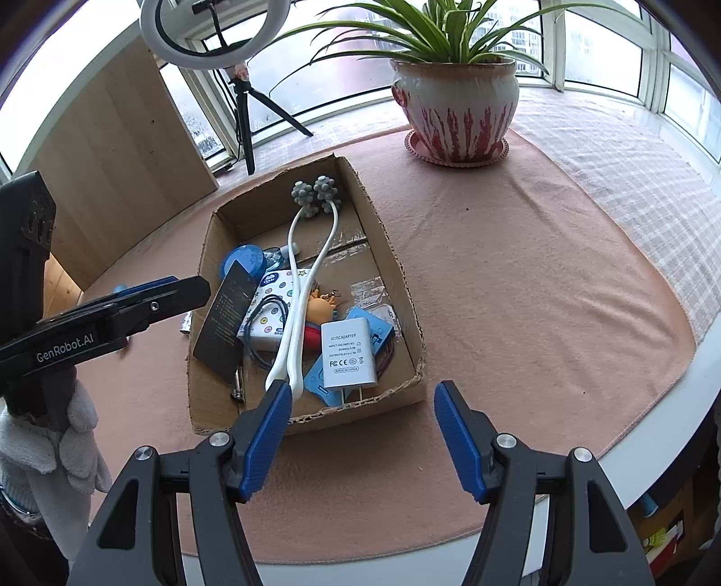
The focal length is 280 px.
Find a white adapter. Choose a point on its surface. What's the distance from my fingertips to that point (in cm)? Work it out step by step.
Where the fingertips would meet: at (364, 389), depth ≈ 12.9 cm
White adapter: at (347, 353), depth ≈ 18.6 cm
Forward = object depth − fingertip depth = 18.6 − 12.9 = 5.7 cm
Right of the fingertips ≈ -1.1 cm
Down from the fingertips ≈ -0.9 cm
Distance = √(forward² + right² + down²) = √(5.7² + (-1.1)² + (-0.9)²) = 5.9 cm
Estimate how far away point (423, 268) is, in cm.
25.2
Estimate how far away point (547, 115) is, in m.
0.374
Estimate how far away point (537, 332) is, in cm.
19.6
